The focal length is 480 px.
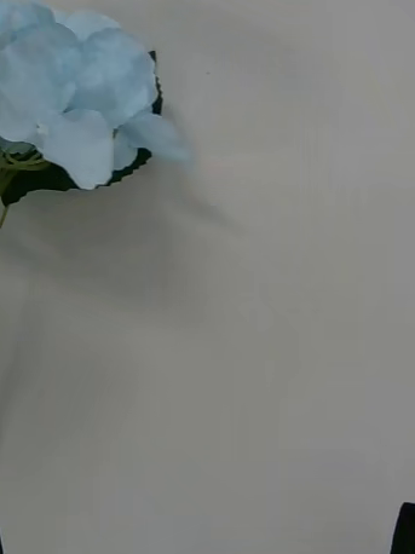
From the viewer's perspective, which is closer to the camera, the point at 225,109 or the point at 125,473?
the point at 225,109

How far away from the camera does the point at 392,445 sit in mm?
264

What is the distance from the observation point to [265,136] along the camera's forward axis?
261 millimetres

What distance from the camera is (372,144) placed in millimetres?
252

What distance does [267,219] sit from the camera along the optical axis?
0.265m

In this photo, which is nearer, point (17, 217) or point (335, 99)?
point (335, 99)

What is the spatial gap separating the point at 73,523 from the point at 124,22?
1.017 feet

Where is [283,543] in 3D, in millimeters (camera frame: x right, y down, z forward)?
(45, 158, 280)

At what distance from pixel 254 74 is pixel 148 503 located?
0.856 feet

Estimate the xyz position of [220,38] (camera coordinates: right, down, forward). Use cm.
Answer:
(0.7, -13.0, 26.0)

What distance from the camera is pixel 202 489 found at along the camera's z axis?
28.5cm

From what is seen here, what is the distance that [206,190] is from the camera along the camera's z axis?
10.57 inches

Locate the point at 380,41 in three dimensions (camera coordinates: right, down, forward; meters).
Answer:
(0.088, -0.120, 0.247)

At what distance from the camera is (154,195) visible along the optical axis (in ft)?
0.898

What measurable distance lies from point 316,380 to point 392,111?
0.148m

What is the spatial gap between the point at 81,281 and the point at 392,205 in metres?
0.181

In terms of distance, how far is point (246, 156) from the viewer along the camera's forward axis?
26.3cm

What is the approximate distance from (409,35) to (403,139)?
51 millimetres

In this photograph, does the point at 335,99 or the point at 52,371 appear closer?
the point at 335,99

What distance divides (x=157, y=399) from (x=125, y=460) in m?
0.046

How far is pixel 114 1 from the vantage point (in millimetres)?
267
